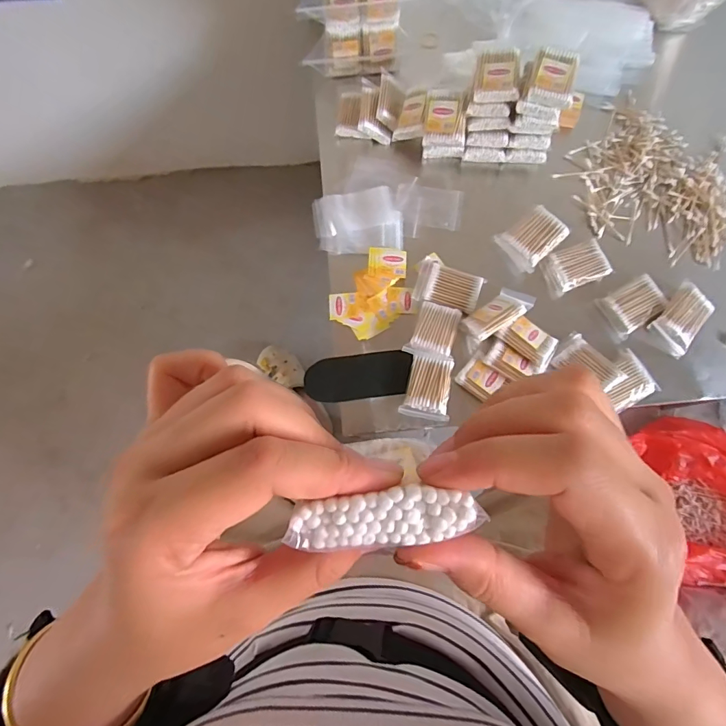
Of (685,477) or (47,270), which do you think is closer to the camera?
(685,477)

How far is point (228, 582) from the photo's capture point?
147 millimetres

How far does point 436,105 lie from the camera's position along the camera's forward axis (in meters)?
0.600

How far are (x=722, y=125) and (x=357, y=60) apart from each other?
2.532ft

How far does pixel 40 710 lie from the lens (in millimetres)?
185

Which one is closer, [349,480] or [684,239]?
[349,480]

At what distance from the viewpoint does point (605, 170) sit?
2.099 feet

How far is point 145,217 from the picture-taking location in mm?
1140

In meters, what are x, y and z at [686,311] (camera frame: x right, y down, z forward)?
(0.431, -0.068, 0.577)

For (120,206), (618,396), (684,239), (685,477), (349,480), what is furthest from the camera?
(120,206)

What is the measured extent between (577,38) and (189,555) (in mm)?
828

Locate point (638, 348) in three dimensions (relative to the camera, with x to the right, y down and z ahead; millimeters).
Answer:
(374, -19, 588)

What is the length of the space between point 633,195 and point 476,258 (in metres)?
0.245

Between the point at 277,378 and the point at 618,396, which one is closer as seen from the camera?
the point at 618,396

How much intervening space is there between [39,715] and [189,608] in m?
0.116

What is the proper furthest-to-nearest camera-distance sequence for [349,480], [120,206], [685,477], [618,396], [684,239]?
[120,206] → [685,477] → [684,239] → [618,396] → [349,480]

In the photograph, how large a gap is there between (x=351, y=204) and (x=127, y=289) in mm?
770

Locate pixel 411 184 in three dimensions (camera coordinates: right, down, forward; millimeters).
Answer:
(73, -269, 651)

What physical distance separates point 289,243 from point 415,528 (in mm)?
1108

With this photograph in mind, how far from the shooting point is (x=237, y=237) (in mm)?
1162

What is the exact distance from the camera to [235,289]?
3.837 feet

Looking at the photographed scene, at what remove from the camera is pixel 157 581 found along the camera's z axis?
0.133 meters

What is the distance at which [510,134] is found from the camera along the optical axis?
0.608 metres
